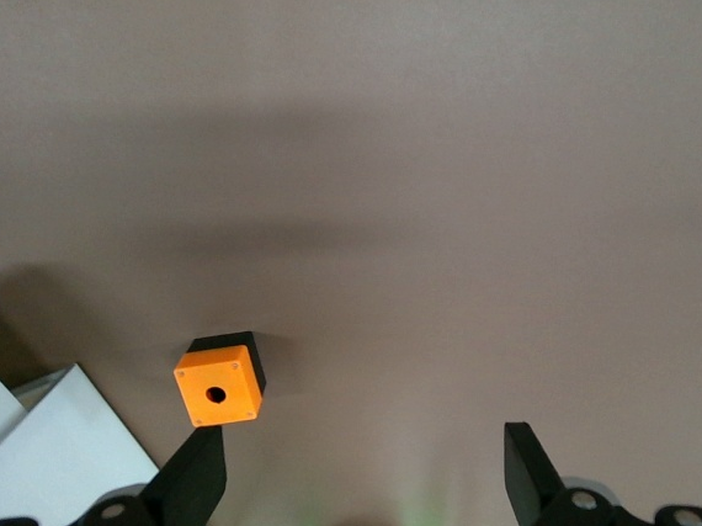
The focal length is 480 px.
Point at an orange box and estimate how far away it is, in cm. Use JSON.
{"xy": [222, 389], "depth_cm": 53.2}
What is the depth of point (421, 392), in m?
0.60
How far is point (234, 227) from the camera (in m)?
0.51
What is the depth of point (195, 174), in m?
0.49
